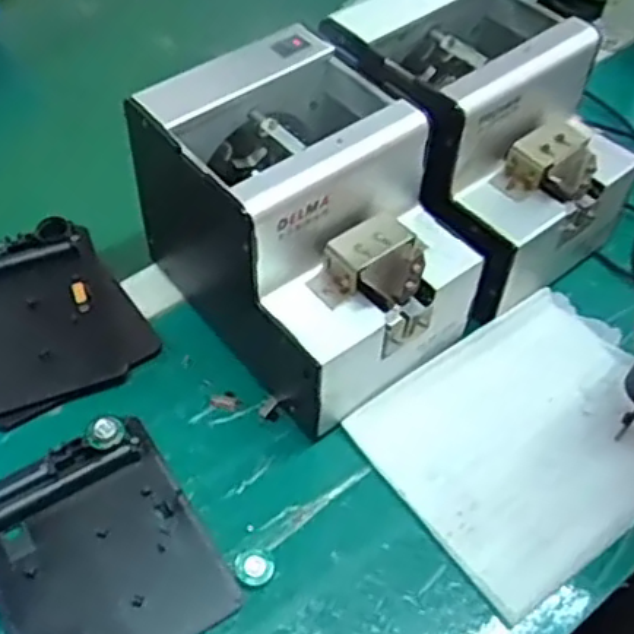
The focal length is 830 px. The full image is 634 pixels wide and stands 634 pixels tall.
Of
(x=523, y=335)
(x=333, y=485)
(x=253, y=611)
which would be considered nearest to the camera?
(x=253, y=611)

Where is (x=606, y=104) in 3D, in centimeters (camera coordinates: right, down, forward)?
(24.9, -18.3, 71.8)

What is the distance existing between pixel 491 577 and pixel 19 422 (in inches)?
11.21

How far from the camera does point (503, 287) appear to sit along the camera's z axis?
0.526m

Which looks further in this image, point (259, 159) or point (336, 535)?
point (259, 159)

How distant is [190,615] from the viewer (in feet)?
1.413

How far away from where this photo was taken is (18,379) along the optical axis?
0.503 meters

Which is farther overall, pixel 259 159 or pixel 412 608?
pixel 259 159

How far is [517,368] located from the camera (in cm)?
52.8

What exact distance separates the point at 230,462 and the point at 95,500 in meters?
0.079

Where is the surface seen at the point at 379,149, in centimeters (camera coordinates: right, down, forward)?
(3.4, -9.2, 45.6)

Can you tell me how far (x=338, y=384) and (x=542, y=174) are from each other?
0.594 ft

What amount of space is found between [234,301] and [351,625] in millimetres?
215

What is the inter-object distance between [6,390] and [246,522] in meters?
0.168

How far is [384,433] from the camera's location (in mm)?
492

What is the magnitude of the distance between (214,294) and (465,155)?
184 mm

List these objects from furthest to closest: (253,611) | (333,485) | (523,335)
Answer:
1. (523,335)
2. (333,485)
3. (253,611)

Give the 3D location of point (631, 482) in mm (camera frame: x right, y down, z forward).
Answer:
(182, 96, 490)

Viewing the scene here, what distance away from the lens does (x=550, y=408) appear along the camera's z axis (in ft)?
1.701

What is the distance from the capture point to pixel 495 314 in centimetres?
54.2

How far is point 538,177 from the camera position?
51.7 cm

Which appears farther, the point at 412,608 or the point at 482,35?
the point at 482,35

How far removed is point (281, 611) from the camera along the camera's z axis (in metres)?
0.435
